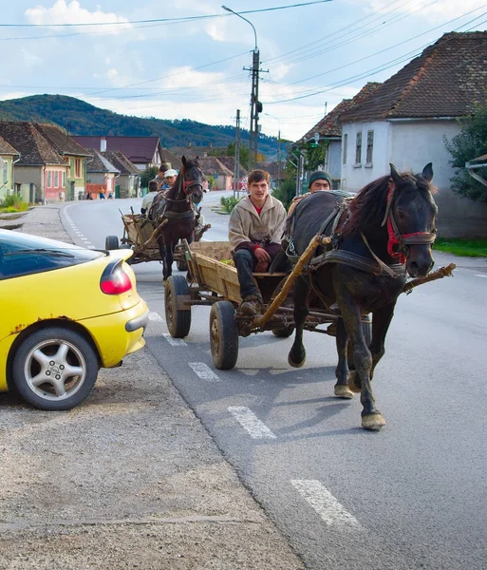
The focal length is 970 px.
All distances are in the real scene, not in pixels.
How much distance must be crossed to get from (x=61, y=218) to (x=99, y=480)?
4168cm

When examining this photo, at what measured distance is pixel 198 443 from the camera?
249 inches

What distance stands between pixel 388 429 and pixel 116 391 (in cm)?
234

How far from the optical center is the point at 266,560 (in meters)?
4.35

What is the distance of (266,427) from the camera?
6797 mm

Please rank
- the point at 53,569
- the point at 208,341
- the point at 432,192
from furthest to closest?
the point at 208,341, the point at 432,192, the point at 53,569

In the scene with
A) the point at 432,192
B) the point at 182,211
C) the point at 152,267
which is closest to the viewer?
the point at 432,192

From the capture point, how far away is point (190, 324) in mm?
10883

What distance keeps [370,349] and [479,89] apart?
3231cm

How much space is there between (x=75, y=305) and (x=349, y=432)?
228 centimetres

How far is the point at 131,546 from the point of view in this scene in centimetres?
445

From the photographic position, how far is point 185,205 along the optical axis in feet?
49.3

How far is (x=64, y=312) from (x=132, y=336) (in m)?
0.61

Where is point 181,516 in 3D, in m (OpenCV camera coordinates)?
(-0.31, 1.16, 4.89)

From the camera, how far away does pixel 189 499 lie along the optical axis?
17.0 ft

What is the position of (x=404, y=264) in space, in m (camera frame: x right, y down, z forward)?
(1.19, -0.15, 7.14)

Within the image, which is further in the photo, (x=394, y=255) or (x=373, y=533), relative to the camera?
(x=394, y=255)

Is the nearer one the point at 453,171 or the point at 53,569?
the point at 53,569

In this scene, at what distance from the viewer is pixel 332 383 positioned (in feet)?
27.7

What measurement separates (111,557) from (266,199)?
231 inches

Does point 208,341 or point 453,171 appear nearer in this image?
point 208,341

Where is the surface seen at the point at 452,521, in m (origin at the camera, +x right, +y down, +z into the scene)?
(1.06, 1.20, 4.95)

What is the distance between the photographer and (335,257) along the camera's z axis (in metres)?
7.27
